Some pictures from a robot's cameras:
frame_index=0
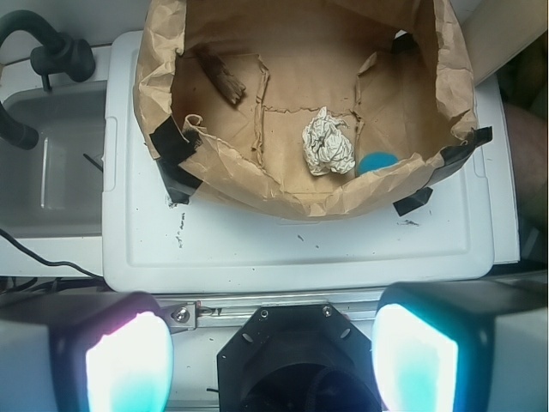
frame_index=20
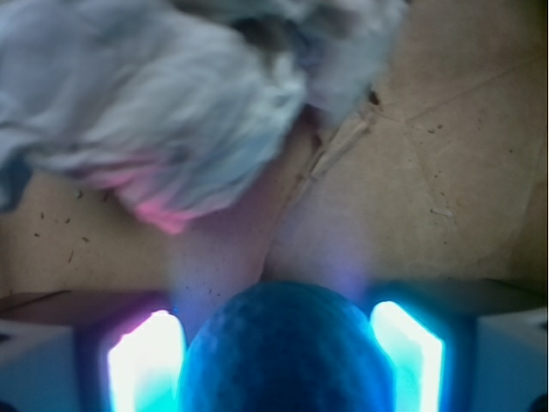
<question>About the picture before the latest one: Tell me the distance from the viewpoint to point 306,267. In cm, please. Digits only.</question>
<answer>28.3</answer>
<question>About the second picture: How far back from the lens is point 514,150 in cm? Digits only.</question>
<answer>6.2</answer>
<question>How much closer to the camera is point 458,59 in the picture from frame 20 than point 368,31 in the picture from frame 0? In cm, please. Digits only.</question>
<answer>23.0</answer>
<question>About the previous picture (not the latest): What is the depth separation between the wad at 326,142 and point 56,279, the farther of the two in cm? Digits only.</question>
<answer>4.8</answer>
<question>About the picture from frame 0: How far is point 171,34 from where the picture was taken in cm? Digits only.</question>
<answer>19.3</answer>
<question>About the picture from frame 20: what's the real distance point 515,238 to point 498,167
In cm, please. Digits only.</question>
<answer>1.9</answer>
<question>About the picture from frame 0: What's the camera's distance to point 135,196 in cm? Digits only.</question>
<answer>29.7</answer>
